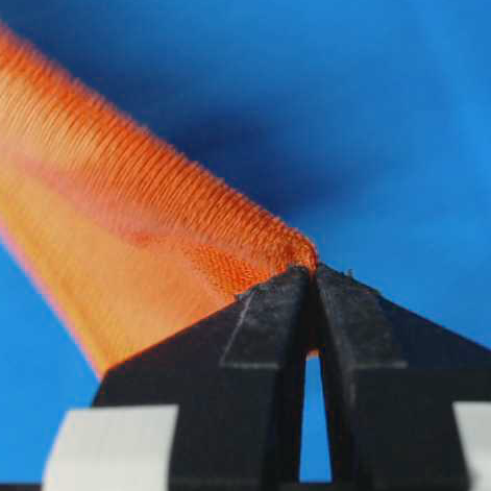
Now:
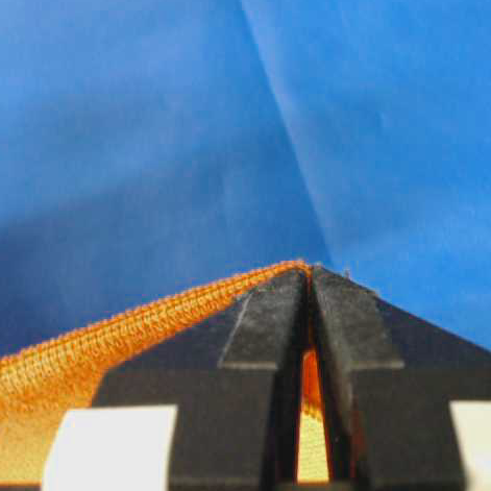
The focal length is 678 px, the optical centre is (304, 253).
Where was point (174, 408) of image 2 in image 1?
on the gripper
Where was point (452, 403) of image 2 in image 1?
on the gripper
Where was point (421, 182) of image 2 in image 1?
out of view
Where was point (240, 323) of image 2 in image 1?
on the gripper
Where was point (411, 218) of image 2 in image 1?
out of view
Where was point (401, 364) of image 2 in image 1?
on the gripper
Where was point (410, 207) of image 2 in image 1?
out of view
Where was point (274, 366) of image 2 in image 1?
on the gripper
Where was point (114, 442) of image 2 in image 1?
on the gripper
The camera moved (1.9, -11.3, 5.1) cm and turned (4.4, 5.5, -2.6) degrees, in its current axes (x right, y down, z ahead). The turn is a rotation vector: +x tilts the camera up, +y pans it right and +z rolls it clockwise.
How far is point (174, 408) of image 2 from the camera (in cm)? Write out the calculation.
Same point in image 1: it moves with the camera, so can't triangulate
Estimated depth ≈ 7.9 cm
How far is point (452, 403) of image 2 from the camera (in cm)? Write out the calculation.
Same point in image 1: it moves with the camera, so can't triangulate
Estimated depth ≈ 7.9 cm
